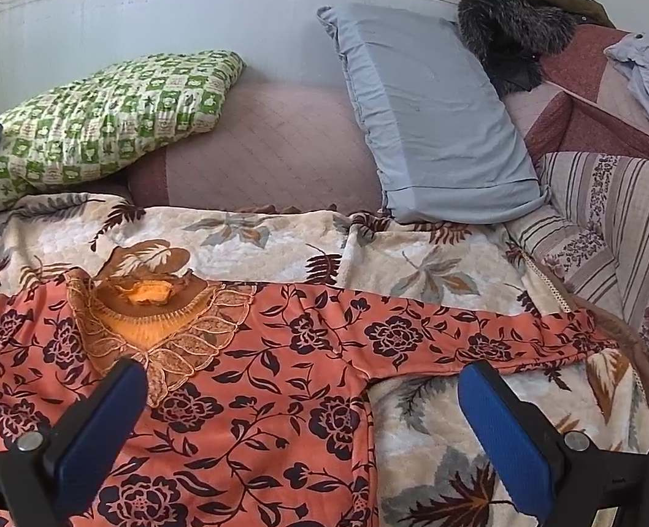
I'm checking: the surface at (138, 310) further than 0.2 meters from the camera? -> yes
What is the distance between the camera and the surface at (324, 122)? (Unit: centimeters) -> 74.9 centimeters
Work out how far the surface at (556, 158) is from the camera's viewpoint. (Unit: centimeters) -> 76.0 centimeters
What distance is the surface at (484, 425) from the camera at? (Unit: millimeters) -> 96 millimeters
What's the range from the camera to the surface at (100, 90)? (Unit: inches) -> 23.8 inches
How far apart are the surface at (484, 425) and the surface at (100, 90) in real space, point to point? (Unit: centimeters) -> 81.1 centimeters
